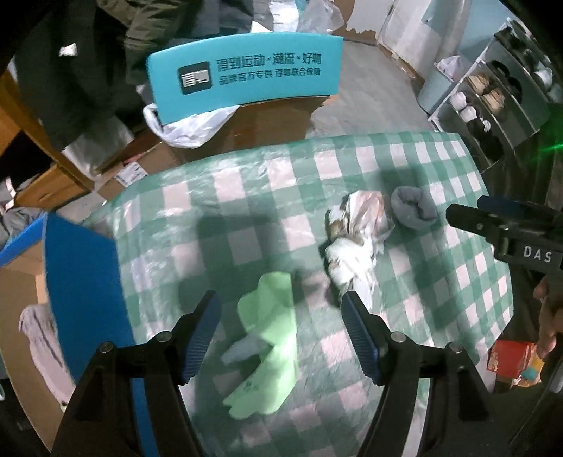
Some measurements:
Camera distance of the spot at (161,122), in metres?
0.298 metres
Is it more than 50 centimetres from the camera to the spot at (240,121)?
Nope
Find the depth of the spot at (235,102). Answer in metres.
0.318 metres
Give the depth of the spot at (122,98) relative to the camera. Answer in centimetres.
27.8 centimetres
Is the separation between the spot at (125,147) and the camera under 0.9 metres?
Yep
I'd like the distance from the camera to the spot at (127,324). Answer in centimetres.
17.4 centimetres
